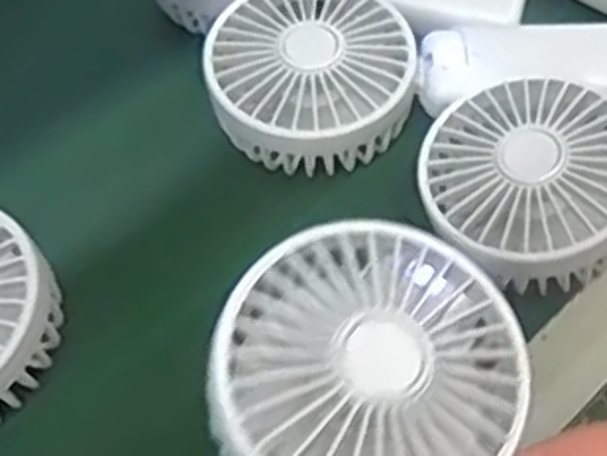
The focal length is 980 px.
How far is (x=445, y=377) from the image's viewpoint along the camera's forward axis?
27.2cm

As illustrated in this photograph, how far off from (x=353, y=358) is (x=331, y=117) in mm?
150

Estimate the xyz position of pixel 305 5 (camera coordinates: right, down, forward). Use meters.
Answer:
(0.001, -0.099, 0.435)

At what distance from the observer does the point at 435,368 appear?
0.27 meters

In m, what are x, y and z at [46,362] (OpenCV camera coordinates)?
(-0.094, 0.050, 0.392)

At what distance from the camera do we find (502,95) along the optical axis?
38.9 centimetres

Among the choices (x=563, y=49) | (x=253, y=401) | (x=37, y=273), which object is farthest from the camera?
(x=563, y=49)

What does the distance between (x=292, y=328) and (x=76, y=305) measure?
0.505 ft

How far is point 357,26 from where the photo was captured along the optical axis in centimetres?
41.9

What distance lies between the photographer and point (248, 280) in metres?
0.28

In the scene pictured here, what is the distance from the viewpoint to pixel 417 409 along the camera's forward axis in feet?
0.87

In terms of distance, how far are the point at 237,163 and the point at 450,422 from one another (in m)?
0.19

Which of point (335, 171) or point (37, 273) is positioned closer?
point (37, 273)

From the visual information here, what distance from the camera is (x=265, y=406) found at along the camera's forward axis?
26.3 cm

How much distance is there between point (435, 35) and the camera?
16.66 inches

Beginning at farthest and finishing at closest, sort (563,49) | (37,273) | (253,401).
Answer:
(563,49) → (37,273) → (253,401)

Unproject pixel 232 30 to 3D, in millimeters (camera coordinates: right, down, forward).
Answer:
(-30, -84, 420)

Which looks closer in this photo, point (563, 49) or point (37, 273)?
point (37, 273)

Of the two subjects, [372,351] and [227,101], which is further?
[227,101]

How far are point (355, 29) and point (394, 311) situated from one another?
0.18m

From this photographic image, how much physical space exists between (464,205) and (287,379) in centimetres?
12.5

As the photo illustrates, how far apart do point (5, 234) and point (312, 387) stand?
16.7 centimetres

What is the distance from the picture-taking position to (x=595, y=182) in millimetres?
355
